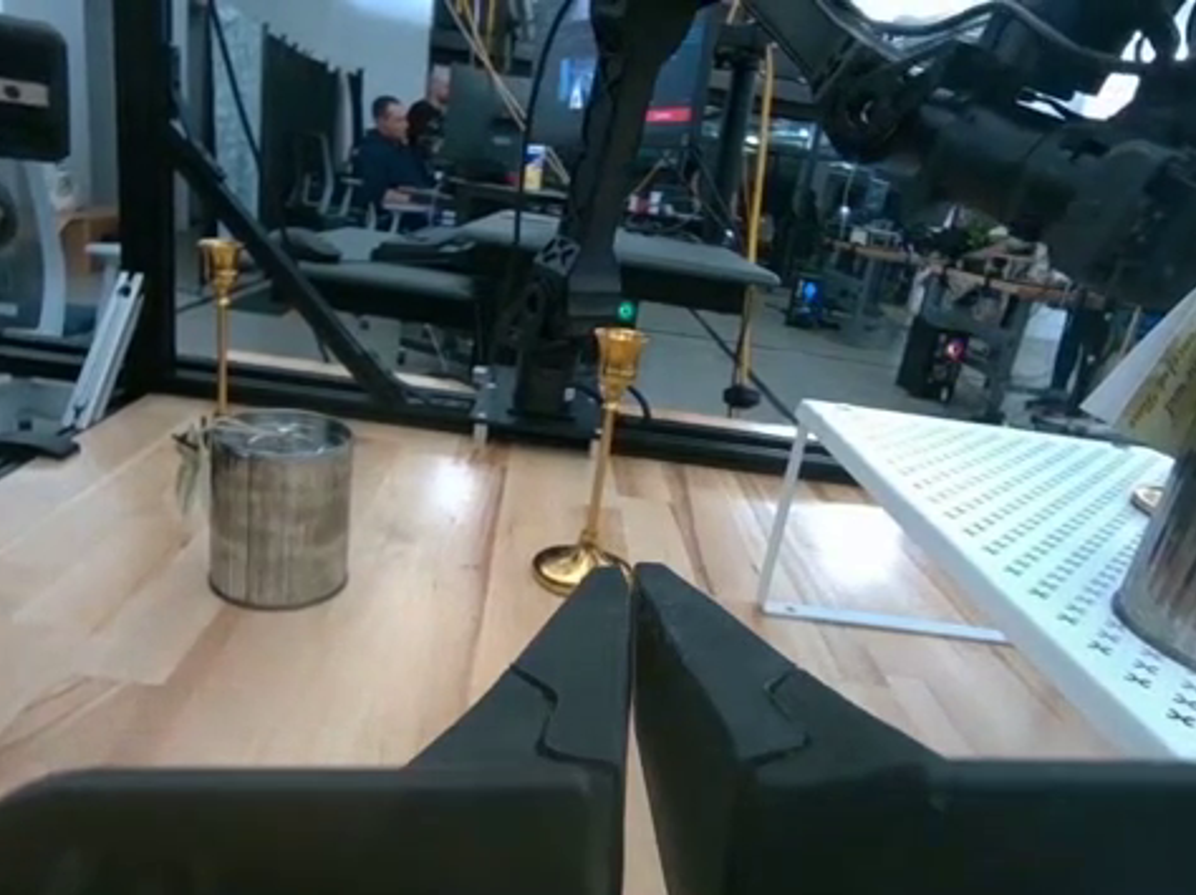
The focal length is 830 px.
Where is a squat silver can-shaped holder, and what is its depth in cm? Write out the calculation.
Position in the image: (276, 450)
Opposite edges: (280, 412), (280, 608)
Apparent span = 608 - 412 = 196 px
Real span ≈ 10.7 cm
Depth = focal length * real span / apparent span = 830 * 10.7 / 196 = 45.3 cm
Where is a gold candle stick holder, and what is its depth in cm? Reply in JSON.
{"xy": [563, 563], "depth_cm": 52.8}
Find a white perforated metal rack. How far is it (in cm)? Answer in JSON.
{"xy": [1010, 500], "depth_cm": 36.0}
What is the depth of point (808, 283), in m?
4.35
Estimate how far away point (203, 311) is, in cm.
80.5
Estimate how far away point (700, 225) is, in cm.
147.2
